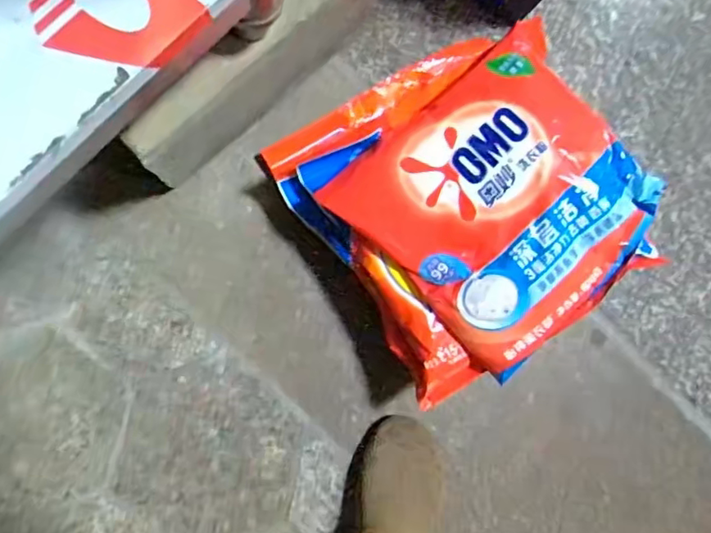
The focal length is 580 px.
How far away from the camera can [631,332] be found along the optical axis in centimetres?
65.0

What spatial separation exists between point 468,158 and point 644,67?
32.1 cm

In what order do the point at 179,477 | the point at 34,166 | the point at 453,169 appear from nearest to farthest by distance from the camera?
the point at 34,166 < the point at 453,169 < the point at 179,477

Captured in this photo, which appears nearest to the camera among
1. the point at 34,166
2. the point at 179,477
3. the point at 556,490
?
the point at 34,166

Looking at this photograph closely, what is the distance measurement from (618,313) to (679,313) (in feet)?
0.21

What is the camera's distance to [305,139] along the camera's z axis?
0.57m

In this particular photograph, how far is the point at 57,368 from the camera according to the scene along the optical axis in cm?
56.2

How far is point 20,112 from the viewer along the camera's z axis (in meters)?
0.29

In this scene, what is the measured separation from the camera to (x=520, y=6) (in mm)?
606

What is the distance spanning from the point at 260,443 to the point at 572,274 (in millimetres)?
338

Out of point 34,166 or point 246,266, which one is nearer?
point 34,166

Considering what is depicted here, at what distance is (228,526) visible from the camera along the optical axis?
56.7cm

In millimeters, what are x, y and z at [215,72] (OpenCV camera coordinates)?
(-97, -134, 399)

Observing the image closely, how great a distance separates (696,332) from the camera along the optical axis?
0.65 meters

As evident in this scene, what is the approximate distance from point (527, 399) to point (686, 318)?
204 millimetres

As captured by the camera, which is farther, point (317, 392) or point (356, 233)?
point (317, 392)

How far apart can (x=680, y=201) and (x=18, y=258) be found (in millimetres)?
707

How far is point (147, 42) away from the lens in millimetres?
297

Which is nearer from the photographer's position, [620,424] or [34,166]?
[34,166]

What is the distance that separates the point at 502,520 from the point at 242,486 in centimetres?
27.3

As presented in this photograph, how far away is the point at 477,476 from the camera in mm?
611

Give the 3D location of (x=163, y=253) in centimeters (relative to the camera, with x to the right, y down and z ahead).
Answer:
(-19.4, -1.3, 58.5)

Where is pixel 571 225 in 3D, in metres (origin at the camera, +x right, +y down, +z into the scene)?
(0.178, -0.034, 0.479)
